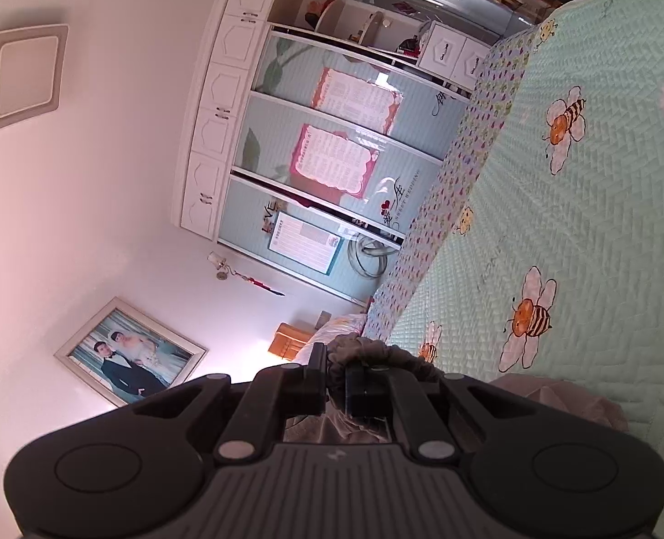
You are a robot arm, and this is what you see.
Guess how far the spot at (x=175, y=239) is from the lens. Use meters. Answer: Approx. 2.93 meters.
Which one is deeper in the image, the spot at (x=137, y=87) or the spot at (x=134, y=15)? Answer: The spot at (x=137, y=87).
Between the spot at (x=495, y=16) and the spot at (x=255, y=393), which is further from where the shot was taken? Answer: The spot at (x=495, y=16).
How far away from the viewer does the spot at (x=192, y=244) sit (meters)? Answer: Approx. 2.95 meters.
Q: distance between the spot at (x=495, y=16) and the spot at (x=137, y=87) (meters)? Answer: Approx. 3.71 meters.
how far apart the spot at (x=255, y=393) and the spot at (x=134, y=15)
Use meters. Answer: Approx. 2.26 meters.
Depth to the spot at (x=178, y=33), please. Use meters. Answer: Approx. 1.78 meters.
